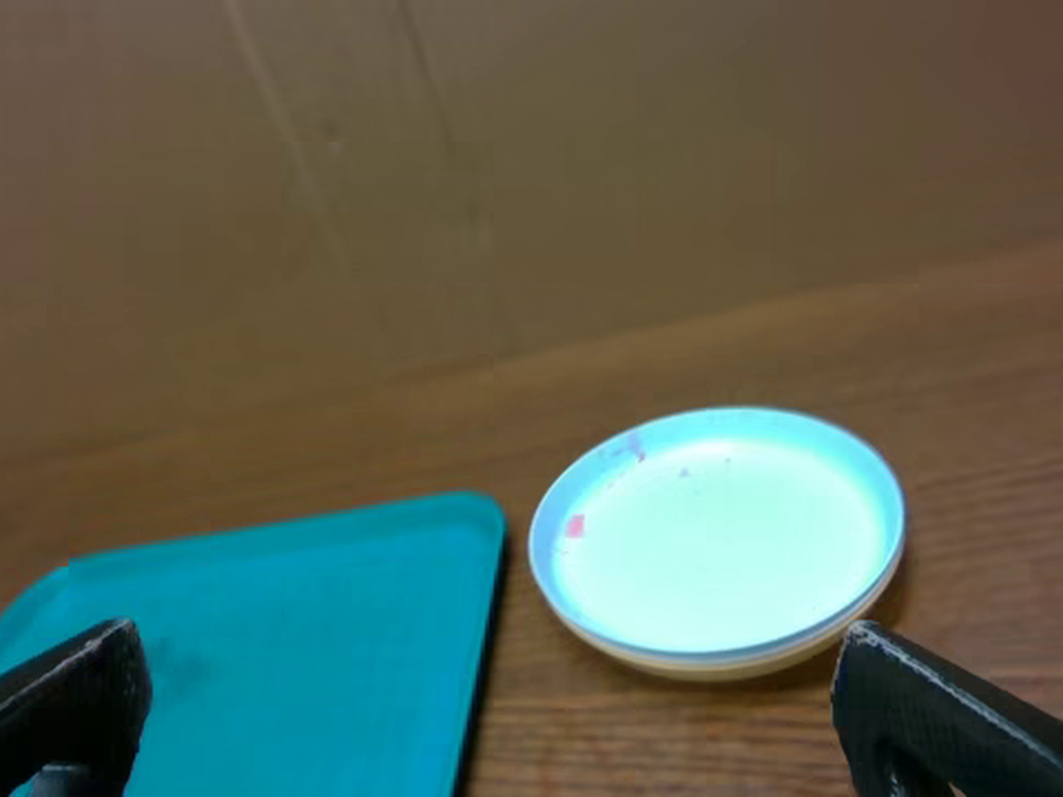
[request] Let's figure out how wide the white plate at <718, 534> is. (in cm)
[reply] 18.1
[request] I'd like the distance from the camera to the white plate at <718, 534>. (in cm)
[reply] 38.7
